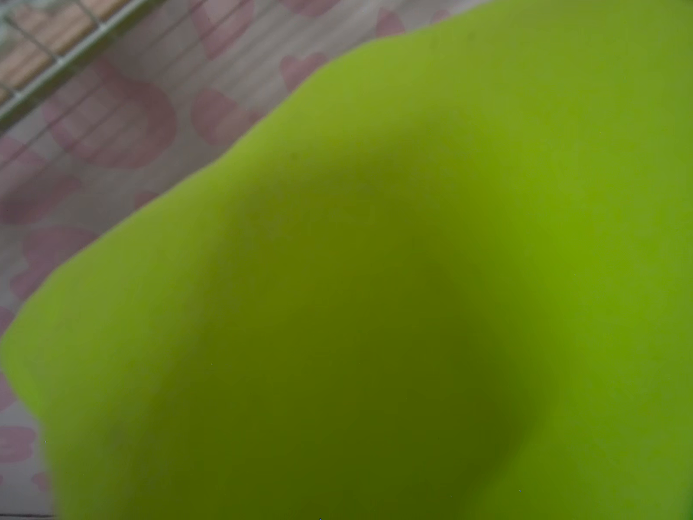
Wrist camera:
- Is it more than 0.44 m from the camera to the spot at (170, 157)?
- no
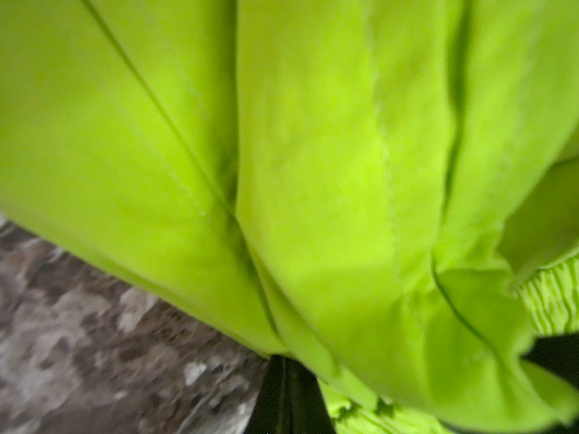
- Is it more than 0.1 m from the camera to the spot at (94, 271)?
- no
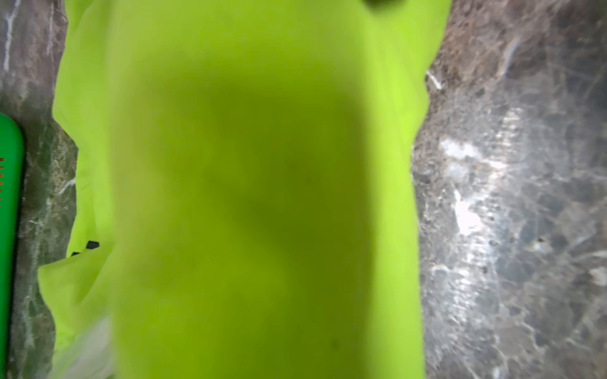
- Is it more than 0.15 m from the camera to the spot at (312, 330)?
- no
